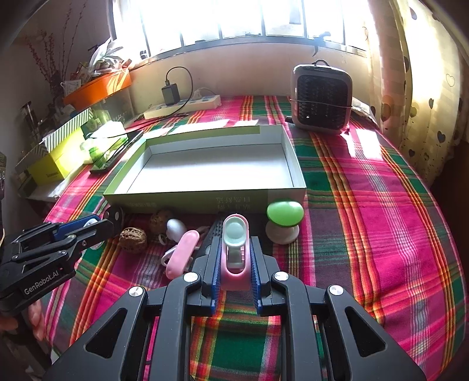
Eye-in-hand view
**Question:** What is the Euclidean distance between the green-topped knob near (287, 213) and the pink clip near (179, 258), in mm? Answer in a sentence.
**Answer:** A straight line from the green-topped knob near (287, 213) to the pink clip near (179, 258) would be 99 mm long.

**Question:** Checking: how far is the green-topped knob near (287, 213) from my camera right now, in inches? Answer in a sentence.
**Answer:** The camera sees the green-topped knob near (287, 213) at a depth of 5.9 in.

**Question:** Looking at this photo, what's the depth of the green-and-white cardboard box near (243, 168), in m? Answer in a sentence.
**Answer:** The range from the camera to the green-and-white cardboard box near (243, 168) is 0.247 m.

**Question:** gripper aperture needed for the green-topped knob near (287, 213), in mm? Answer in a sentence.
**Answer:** To fit around the green-topped knob near (287, 213), the fingers should spread 33 mm.

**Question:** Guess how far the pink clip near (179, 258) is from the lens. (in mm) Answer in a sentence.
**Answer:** The camera is separated from the pink clip near (179, 258) by 139 mm.

